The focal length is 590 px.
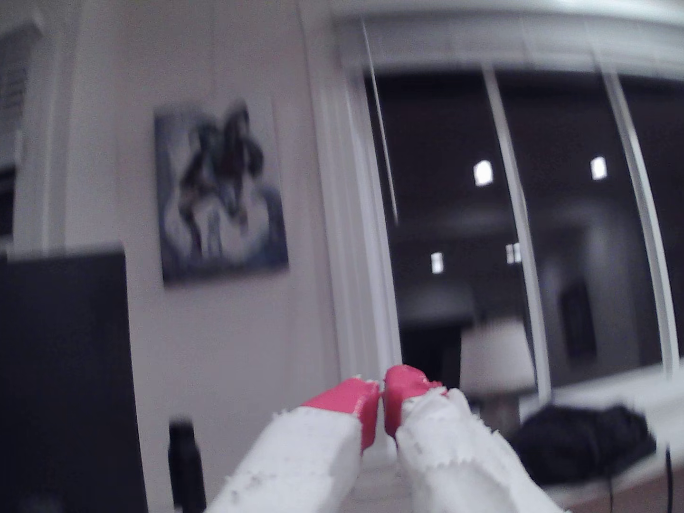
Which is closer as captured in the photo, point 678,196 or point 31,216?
point 31,216

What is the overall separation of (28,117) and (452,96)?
1.155 metres

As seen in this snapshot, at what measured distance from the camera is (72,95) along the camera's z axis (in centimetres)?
137.4

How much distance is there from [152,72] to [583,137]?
1.182 metres

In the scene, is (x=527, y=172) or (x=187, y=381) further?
(x=527, y=172)

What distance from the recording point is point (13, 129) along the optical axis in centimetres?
134.7

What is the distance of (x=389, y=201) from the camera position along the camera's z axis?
1409mm

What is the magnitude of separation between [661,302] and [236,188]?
1194mm

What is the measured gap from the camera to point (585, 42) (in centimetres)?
143.9

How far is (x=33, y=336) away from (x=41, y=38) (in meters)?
1.175

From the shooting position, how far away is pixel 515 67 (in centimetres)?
147.8

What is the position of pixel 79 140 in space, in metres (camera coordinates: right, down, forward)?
(-0.679, -0.305, 1.362)

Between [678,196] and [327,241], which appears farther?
[678,196]

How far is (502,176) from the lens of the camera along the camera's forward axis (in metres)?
1.448

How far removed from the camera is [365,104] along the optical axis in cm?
142.6

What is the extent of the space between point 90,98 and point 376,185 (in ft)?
2.593

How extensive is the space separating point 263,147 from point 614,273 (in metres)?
0.976

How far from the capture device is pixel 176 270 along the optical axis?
4.415 feet

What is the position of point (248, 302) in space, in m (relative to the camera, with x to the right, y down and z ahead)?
(-0.217, 0.107, 1.350)

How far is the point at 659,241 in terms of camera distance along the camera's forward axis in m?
1.451

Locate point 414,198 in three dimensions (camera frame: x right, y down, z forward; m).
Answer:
(0.176, -0.141, 1.416)
